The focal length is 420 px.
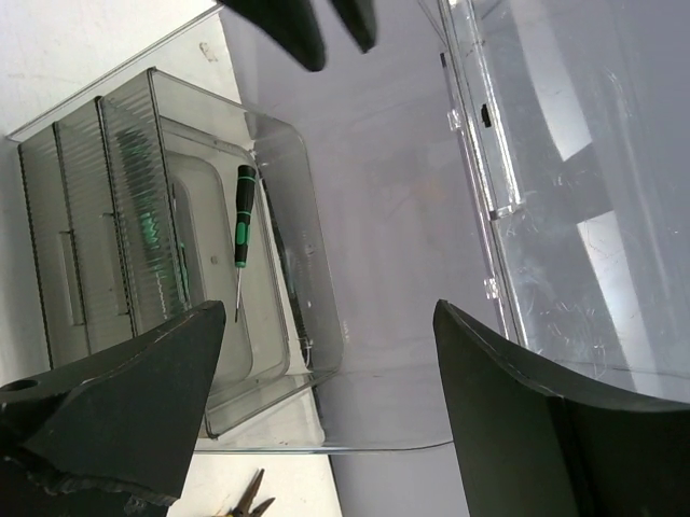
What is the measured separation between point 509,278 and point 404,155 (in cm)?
17.1

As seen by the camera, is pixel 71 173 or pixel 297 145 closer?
pixel 71 173

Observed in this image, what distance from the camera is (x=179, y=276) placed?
27.0cm

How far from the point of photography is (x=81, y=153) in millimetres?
300

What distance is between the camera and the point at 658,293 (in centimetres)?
42.7

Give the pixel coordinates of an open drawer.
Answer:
(313, 280)

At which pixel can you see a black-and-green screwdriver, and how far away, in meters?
(244,232), 0.390 meters

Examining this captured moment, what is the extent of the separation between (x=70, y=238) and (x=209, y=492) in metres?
0.292

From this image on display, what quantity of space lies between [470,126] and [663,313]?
0.967 ft

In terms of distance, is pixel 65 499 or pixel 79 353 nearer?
pixel 65 499

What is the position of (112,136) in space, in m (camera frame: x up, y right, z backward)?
(0.089, -0.161, -0.289)

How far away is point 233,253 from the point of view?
15.71 inches

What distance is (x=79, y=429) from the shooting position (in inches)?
2.77

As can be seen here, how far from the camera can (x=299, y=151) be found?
48.0 cm

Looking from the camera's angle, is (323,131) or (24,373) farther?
(323,131)

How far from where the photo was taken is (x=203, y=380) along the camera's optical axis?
0.130 metres

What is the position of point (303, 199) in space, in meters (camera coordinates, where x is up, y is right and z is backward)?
(0.076, -0.049, -0.492)

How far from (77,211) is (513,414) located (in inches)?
12.75

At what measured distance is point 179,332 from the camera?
0.113m
